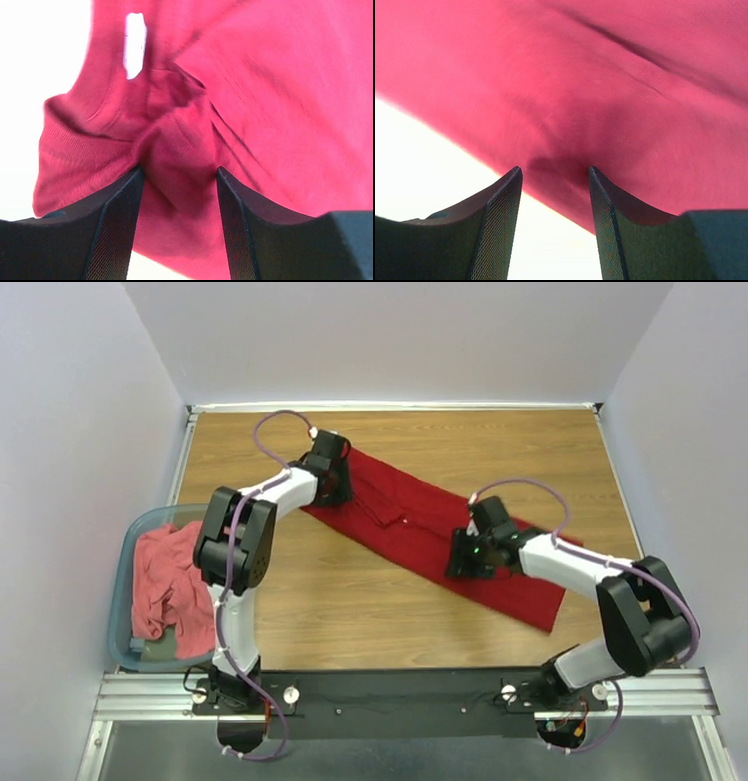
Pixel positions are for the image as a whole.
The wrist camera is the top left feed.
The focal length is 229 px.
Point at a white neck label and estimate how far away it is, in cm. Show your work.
Pixel: (135, 44)
Edge pixels: (133, 78), (136, 13)
Apparent size = sqrt((136 - 133)**2 + (78 - 13)**2) = 65 px
True size ~ 3.5 cm
Depth = focal length * true size / apparent size = 229 * 3.5 / 65 = 12.3 cm
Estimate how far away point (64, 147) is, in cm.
13.2
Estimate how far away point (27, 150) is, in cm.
14.0
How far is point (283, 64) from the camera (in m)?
0.139
